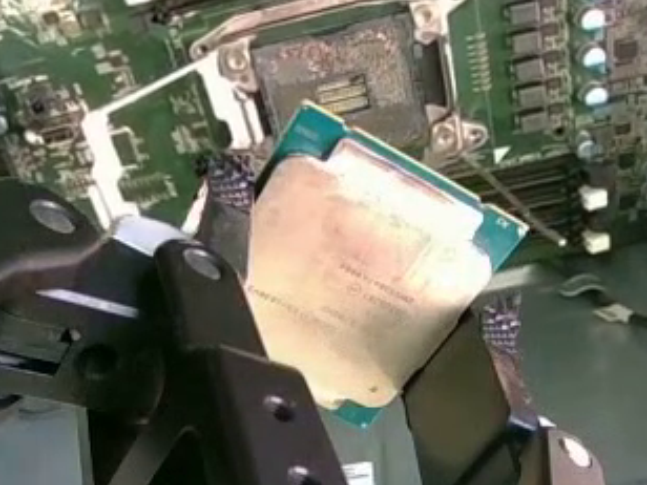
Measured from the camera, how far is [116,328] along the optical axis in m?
0.101

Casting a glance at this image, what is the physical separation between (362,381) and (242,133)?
0.183 m

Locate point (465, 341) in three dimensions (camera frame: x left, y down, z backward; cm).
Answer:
(-2.5, 1.8, -14.8)

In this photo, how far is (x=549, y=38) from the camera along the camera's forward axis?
12.40 inches

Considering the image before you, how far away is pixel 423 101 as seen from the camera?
1.061 feet

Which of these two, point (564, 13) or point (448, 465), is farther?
point (564, 13)

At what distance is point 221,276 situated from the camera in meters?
0.111

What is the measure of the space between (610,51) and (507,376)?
21.8cm

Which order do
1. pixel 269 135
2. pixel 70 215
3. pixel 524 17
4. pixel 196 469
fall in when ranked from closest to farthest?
pixel 196 469, pixel 70 215, pixel 524 17, pixel 269 135

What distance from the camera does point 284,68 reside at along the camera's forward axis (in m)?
0.316

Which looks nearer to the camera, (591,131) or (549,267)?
(591,131)

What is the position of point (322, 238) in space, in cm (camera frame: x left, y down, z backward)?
(0.0, 0.0, -14.1)

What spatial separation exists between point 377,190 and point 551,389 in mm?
184

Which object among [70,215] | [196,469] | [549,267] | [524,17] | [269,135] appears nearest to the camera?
[196,469]

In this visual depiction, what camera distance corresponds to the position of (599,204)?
0.329m

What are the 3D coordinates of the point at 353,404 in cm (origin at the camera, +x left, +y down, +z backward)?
(-0.6, 3.1, -15.9)

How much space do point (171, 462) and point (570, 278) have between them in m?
0.285

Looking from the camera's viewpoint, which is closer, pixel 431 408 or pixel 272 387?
pixel 272 387

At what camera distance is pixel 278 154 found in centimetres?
13.9

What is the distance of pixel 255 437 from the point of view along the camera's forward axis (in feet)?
0.256

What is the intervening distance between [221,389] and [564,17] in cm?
26.6

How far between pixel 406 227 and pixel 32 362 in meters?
0.066

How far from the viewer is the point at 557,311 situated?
336 mm
